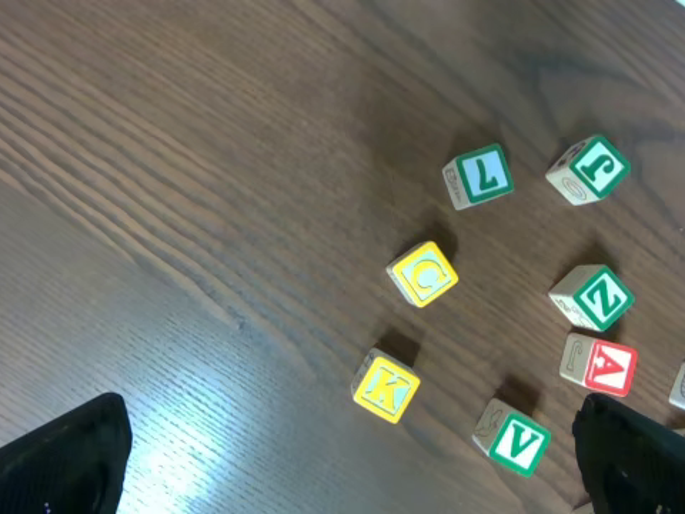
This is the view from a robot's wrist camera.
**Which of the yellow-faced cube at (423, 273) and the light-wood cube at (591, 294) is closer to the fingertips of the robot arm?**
yellow-faced cube

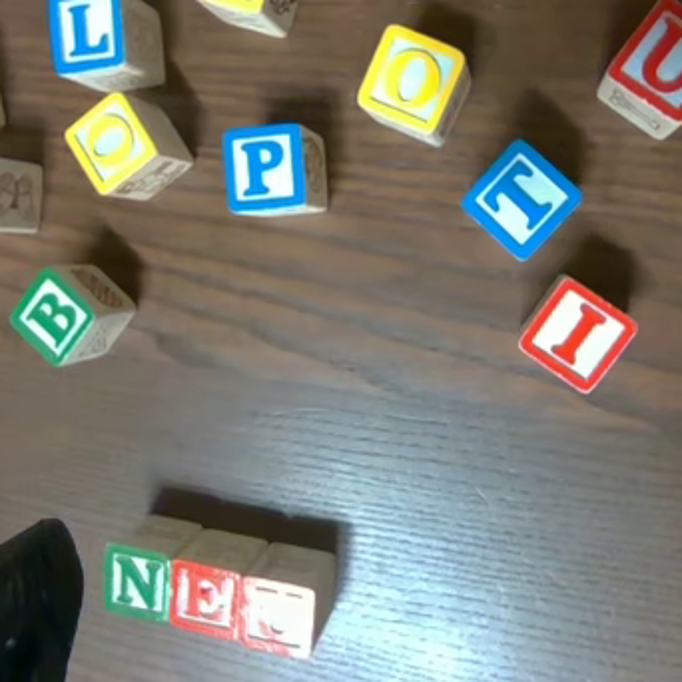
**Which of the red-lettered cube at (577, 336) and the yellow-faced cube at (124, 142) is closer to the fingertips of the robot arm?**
red-lettered cube

